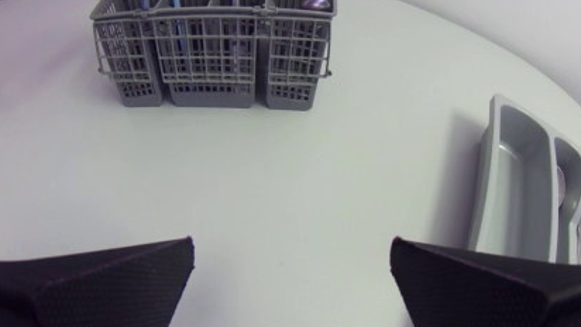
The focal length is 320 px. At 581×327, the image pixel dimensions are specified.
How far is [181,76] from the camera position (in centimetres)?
29.1

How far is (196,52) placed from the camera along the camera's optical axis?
27.0cm

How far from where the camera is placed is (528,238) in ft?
0.811

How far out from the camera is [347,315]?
8.71 inches

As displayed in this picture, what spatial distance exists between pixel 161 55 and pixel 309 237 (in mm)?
208

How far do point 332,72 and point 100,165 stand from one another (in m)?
0.282

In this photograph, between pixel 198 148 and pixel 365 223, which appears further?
pixel 198 148

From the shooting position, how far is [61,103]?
0.316m

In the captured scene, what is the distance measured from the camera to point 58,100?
0.319 m

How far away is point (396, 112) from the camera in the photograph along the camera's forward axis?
0.351m

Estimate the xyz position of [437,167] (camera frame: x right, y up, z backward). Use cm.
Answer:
(15.4, -0.4, -31.1)

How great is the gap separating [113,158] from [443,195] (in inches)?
12.86

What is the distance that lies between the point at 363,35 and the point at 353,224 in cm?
30.1

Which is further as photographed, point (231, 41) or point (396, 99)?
point (396, 99)

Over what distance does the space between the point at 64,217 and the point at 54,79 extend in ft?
0.735

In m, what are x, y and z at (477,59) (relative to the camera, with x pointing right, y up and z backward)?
(0.312, 0.174, -0.451)

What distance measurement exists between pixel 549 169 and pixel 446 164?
12.1cm

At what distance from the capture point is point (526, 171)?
11.99 inches

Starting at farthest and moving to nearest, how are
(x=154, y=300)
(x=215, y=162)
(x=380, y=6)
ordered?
1. (x=380, y=6)
2. (x=215, y=162)
3. (x=154, y=300)

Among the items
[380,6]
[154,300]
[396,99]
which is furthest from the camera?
[380,6]

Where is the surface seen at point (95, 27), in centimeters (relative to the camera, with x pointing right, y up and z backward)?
(-17.7, 12.3, -23.2)

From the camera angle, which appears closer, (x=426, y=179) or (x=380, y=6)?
(x=426, y=179)

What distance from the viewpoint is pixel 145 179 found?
271 mm
